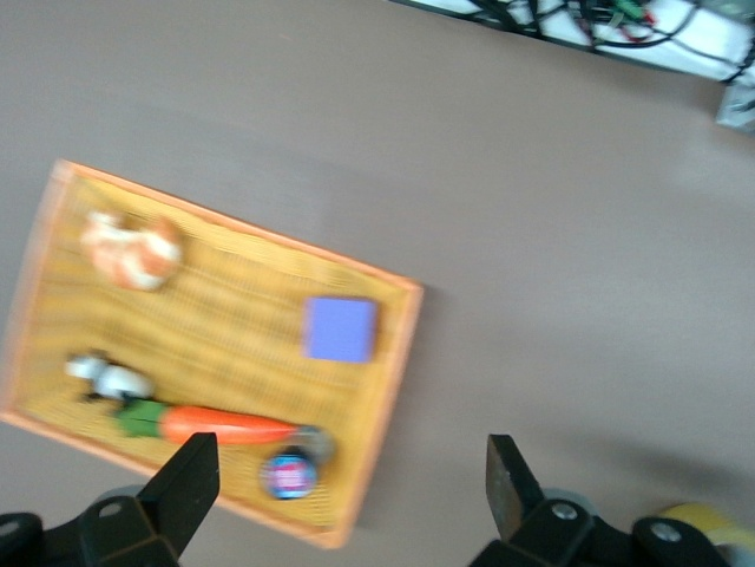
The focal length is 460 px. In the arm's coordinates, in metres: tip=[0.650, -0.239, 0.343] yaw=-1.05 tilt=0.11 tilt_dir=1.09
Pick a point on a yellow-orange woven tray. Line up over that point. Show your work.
Yellow-orange woven tray: pixel (395, 354)
Spot straight below the gripper: (388, 351)
Error right in the picture ≈ 0.007 m
Error up in the picture ≈ -0.002 m
Picture right, in the arm's axes = (cos(yaw), sin(yaw)) = (cos(-1.05), sin(-1.05)) = (0.498, -0.867)
Picture up, in the arm's axes = (-sin(yaw), cos(yaw)) = (0.867, 0.498)
Move = error right * picture right + error up * picture up = 0.007 * (0.498, -0.867) + (-0.002) * (0.867, 0.498) = (0.002, -0.007) m
New position = tip + move = (0.650, -0.239) + (0.002, -0.007) = (0.652, -0.246) m
Length of the move = sqrt(0.002^2 + (-0.007)^2) = 0.007 m
Lined up to begin with (within 0.02 m)? 0.007 < 0.02, so yes
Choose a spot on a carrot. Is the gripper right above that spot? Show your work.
Carrot: pixel (224, 423)
Spot straight below the gripper: (388, 351)
Error right in the picture ≈ -0.183 m
Error up in the picture ≈ -0.080 m
Picture right, in the arm's axes = (cos(yaw), sin(yaw)) = (cos(-1.05), sin(-1.05)) = (0.498, -0.867)
Picture up, in the arm's axes = (-sin(yaw), cos(yaw)) = (0.867, 0.498)
Move = error right * picture right + error up * picture up = -0.183 * (0.498, -0.867) + (-0.080) * (0.867, 0.498) = (-0.160, 0.119) m
New position = tip + move = (0.650, -0.239) + (-0.160, 0.119) = (0.490, -0.120) m
Length of the move = sqrt((-0.160)^2 + 0.119^2) = 0.199 m
Lined up (within 0.02 m)? 0.199 >= 0.02, so no
